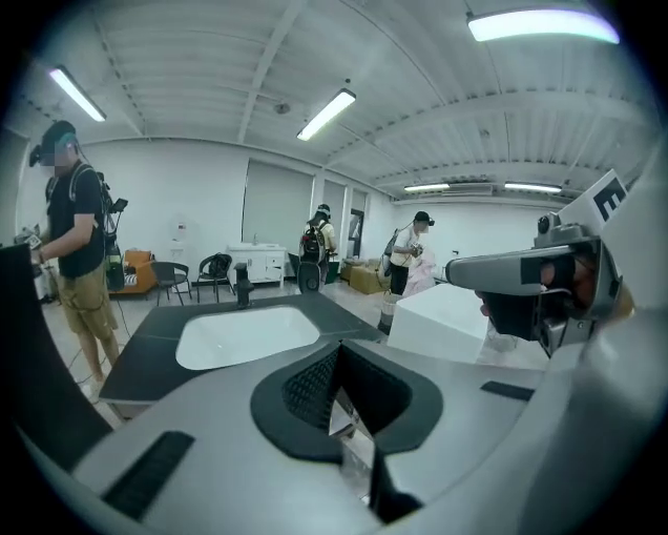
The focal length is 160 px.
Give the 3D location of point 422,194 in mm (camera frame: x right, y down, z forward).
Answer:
(2839, -2324, 4413)

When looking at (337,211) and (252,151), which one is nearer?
(252,151)

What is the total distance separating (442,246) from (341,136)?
4022 millimetres

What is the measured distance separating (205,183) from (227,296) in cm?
204.2

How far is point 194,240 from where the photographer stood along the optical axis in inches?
89.30

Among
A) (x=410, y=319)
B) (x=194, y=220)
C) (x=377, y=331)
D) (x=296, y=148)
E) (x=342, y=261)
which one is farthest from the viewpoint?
(x=342, y=261)

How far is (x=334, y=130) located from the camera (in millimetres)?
2160

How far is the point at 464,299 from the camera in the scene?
147.5 cm

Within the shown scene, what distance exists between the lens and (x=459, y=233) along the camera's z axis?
3749 millimetres

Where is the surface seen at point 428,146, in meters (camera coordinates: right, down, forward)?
(1.658, -2.141, 2.138)

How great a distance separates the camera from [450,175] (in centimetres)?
260.0

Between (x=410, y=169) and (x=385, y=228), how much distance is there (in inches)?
88.80

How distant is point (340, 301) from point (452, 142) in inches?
130.55

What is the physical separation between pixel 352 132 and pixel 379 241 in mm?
3666

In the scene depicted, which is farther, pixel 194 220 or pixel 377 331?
pixel 194 220

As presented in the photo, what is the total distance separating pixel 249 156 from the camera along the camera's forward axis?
2502mm

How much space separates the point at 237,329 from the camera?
53.7 centimetres

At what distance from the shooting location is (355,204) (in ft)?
14.670

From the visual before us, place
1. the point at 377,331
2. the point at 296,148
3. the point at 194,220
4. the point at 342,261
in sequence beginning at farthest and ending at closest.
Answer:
the point at 342,261 → the point at 296,148 → the point at 194,220 → the point at 377,331

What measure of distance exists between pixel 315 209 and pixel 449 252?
3.971 meters

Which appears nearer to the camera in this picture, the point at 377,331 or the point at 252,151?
the point at 377,331

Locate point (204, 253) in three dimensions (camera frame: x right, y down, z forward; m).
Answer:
(-2.349, -0.239, 2.416)

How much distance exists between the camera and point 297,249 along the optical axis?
12.196 ft
